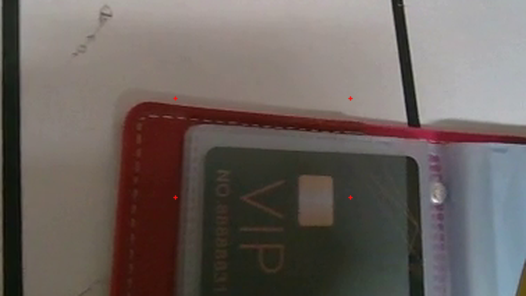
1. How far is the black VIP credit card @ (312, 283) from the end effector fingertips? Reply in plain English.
Around 3.0 centimetres, I'd say.
